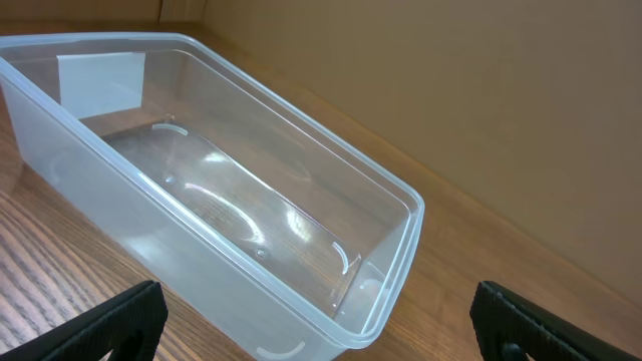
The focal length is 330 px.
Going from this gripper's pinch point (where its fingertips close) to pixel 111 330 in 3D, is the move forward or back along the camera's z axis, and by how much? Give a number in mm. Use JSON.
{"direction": "back", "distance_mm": 23}

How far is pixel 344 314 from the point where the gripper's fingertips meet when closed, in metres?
0.204

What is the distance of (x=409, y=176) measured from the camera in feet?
1.872

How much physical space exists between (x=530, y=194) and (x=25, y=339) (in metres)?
0.670

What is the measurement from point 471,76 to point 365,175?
13.20 inches

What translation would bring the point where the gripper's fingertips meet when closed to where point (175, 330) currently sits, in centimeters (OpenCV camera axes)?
(-10.2, 7.1, 13.1)

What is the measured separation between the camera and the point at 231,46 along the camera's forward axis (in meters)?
0.670

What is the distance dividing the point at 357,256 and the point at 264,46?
1.646 feet

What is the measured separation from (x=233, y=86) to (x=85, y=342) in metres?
0.338

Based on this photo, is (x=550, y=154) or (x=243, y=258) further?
(x=550, y=154)

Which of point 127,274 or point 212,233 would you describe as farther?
point 127,274

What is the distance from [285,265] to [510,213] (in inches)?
19.06

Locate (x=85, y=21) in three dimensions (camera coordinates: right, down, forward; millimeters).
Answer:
(-361, -245, 493)

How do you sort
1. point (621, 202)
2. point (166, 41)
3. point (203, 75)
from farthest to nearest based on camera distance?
point (621, 202)
point (203, 75)
point (166, 41)

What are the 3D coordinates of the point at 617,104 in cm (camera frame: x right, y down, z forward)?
(43.2, -11.2, 47.0)

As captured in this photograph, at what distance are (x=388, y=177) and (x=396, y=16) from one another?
363 millimetres

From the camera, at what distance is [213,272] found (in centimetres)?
19.9

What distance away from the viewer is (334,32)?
599 mm

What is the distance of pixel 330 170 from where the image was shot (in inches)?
13.91

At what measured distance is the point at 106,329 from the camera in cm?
7.1

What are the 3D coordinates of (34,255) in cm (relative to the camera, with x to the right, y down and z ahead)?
(-19.9, 5.1, 22.3)

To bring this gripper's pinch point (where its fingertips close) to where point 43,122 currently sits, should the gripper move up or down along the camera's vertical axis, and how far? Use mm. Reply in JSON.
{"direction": "up", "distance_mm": 73}

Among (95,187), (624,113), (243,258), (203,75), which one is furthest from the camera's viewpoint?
(624,113)

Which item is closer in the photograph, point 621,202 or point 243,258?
point 243,258

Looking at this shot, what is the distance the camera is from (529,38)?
48.0 centimetres

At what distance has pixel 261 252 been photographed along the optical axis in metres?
0.310

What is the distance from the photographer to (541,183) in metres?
0.559
